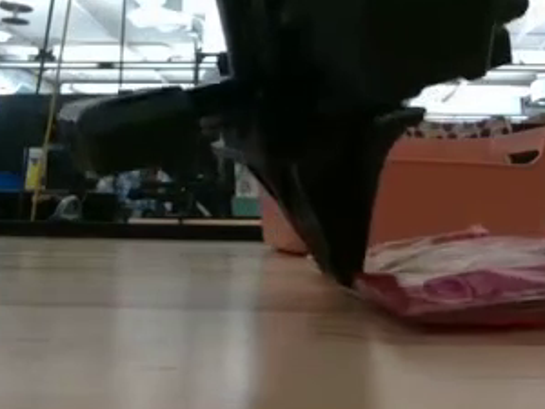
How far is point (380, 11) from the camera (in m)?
0.156
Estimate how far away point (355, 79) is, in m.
0.171
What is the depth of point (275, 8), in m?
0.192
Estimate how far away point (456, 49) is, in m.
0.171
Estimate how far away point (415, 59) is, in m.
0.162
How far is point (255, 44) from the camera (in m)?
0.211
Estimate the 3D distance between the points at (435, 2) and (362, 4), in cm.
1.9
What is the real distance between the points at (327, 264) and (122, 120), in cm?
11.8
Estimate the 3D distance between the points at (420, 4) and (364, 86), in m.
0.028
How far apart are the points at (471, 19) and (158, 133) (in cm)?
9.6
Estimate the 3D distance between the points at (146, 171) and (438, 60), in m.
0.090
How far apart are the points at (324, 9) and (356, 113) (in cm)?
6.9
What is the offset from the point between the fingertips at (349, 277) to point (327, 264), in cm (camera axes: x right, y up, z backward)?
-0.9, 0.6, 0.2
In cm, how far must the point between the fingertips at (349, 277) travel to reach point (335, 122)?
6.7
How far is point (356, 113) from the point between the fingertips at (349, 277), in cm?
7.1
